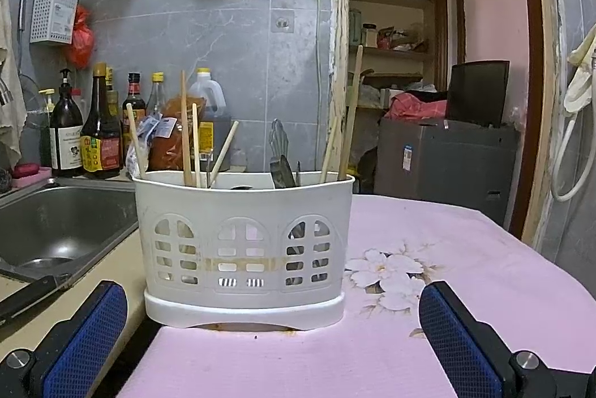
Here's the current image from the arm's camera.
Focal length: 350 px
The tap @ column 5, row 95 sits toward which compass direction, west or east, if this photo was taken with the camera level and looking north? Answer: west
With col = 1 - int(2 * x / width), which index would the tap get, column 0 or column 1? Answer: column 1
